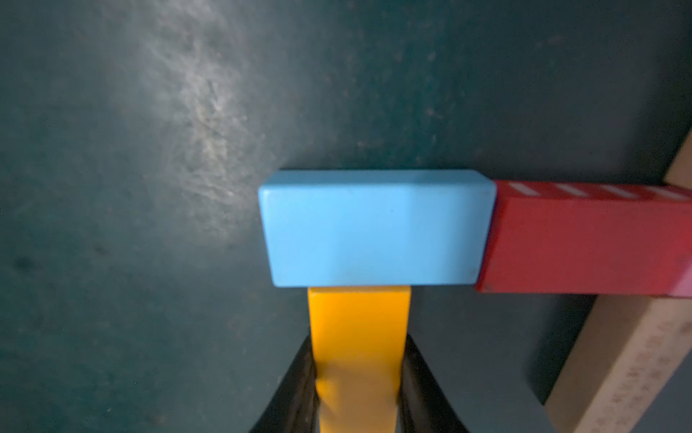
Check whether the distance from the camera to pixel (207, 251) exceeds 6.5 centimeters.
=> yes
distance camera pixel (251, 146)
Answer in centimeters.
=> 7.1 centimeters, roughly.
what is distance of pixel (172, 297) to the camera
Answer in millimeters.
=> 89 millimeters or so.
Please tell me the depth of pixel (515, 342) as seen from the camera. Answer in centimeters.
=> Looks like 10.3 centimeters.
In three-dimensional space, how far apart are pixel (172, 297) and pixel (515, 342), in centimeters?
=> Just about 13.8 centimeters.
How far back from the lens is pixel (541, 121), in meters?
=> Maybe 0.070 meters.
